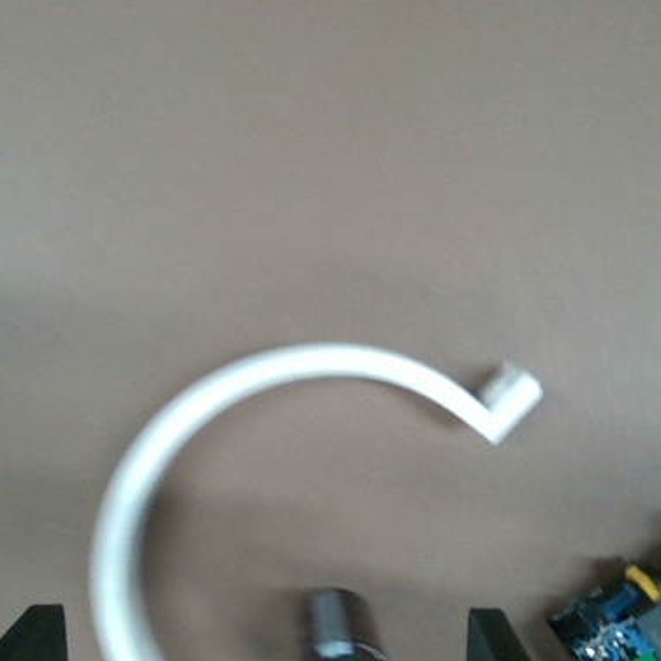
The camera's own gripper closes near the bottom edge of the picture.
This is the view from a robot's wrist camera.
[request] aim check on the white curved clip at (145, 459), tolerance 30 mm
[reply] no
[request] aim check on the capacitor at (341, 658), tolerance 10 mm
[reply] no
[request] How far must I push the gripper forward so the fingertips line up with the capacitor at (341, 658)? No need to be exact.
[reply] about 4 cm
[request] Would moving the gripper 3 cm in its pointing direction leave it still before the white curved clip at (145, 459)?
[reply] yes
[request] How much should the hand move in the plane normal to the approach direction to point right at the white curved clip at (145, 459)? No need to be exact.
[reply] 4 cm left, then 3 cm up
